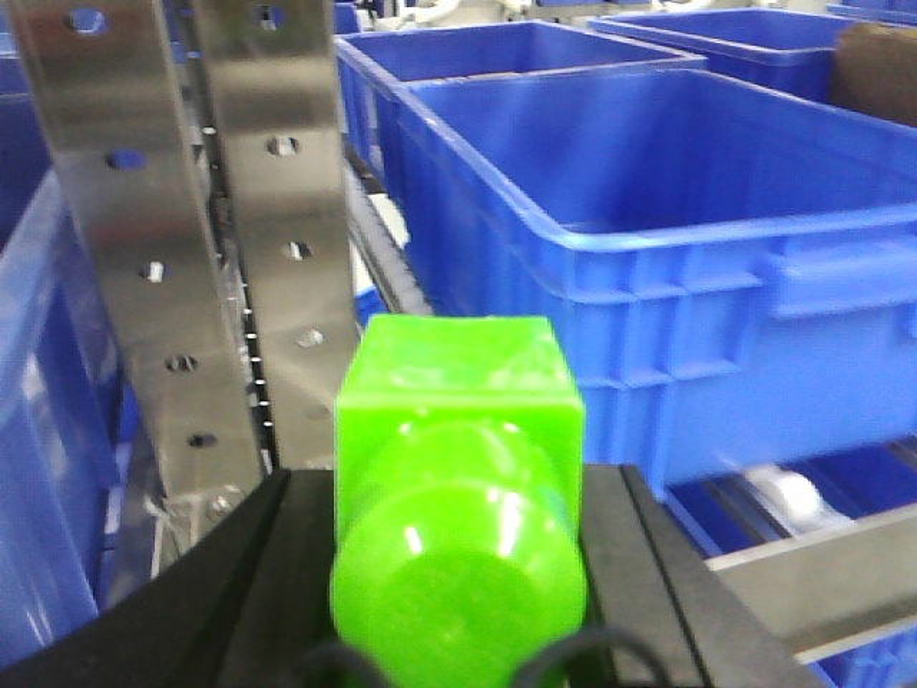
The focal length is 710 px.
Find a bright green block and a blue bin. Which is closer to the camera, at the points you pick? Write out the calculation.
Bright green block: pixel (460, 576), depth: about 8.1 cm
Blue bin: pixel (747, 278), depth: about 33.8 cm
Comparison: 8.1 < 33.8
Closer to the camera: bright green block
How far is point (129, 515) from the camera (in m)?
0.36
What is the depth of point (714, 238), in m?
0.32
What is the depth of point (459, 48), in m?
1.16
